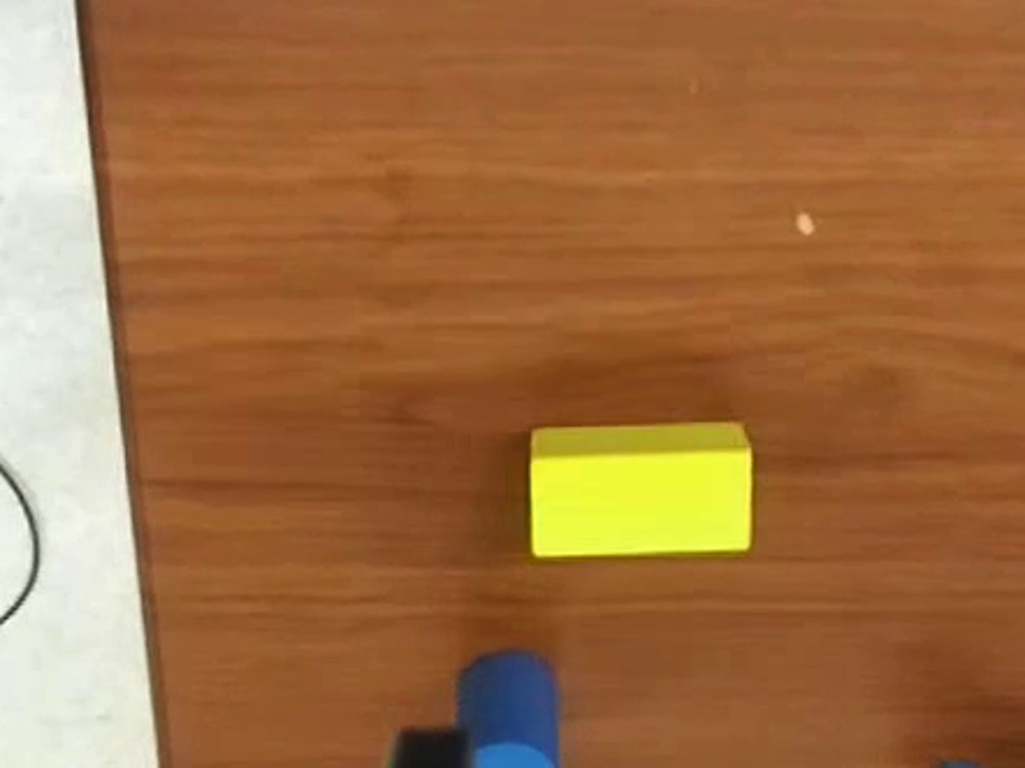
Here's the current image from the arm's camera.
how long is the thing, the yellow block
I need it in inches.
Answer:
The maximum extent of the yellow block is roughly 2.4 inches.
Please work out how wide the yellow block is. I need it in inches.
Answer:
The physical width of the yellow block comes out to 1.4 inches.
What is the depth value of the yellow block (inches)?
Answer:
The estimated depth of the yellow block from the camera is 18.5 inches.
